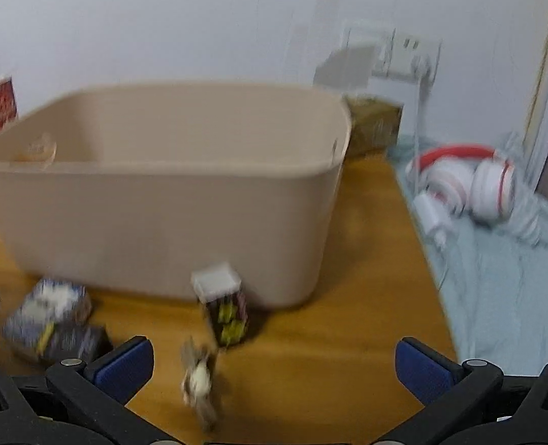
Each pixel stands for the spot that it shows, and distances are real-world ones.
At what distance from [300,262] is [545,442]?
198 mm

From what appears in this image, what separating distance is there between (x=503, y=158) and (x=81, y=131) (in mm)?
609

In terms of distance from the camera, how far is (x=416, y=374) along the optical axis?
0.112 m

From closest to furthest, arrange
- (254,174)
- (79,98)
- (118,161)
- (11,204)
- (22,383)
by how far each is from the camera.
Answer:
(22,383) → (254,174) → (11,204) → (79,98) → (118,161)

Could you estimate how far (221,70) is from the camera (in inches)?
25.77

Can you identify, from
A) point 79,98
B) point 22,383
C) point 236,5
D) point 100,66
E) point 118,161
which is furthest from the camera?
point 100,66

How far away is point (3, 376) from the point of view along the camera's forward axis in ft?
0.228

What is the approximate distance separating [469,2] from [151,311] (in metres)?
0.686

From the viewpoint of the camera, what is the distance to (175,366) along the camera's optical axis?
0.232 meters

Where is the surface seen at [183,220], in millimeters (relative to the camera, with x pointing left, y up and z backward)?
(53, 1, -218)

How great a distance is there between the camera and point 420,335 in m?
0.260

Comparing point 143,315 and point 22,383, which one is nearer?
point 22,383

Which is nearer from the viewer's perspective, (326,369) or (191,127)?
(326,369)

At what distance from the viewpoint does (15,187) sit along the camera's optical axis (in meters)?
0.216

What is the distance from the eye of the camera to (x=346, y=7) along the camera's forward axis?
57.0 centimetres

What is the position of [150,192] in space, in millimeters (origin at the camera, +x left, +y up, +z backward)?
(69, 18, -206)

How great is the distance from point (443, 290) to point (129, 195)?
37.5 centimetres

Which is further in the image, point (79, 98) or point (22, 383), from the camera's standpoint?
point (79, 98)

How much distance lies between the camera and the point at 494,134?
660 millimetres

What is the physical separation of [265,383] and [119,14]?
685 millimetres

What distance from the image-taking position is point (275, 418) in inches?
8.02

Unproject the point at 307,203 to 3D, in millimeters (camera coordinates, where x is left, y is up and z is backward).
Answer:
(-18, 11, -213)

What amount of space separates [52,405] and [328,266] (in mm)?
269
